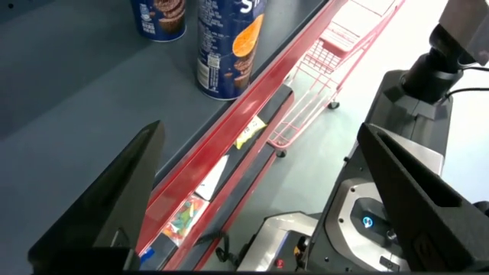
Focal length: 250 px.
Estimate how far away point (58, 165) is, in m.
0.234
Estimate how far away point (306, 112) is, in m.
1.538
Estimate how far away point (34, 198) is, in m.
0.216
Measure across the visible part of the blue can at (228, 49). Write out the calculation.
Actual size ≈ 5.8 cm
Edge pixels: (199, 49), (255, 50)
Size in pixels = √((255 - 199)² + (50 - 49)²) = 56 px
